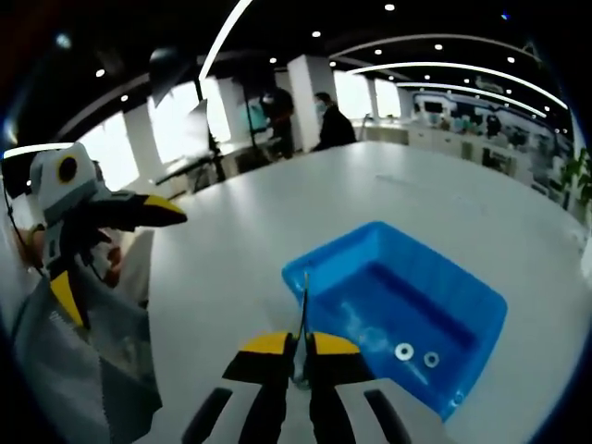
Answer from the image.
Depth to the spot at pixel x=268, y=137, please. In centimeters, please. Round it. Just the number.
211
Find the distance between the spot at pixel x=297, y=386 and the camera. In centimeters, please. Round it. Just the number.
13
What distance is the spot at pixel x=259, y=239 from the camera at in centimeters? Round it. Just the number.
31
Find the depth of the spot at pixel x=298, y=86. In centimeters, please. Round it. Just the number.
323
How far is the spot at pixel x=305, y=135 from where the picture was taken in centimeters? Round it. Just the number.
391
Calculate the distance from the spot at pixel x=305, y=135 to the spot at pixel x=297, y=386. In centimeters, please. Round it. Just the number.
447
